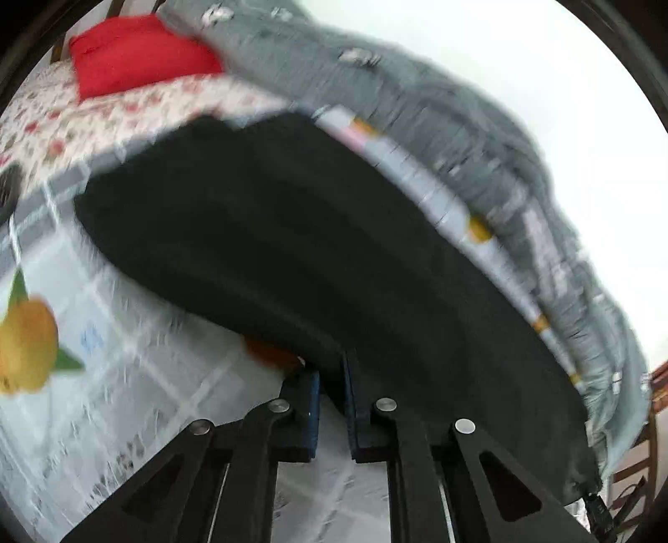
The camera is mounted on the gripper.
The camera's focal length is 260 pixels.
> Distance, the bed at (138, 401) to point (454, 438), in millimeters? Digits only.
122
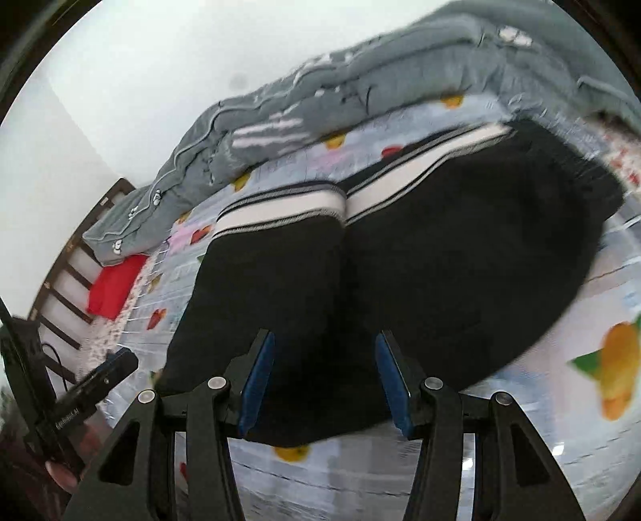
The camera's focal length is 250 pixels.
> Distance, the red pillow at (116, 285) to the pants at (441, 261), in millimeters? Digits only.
987
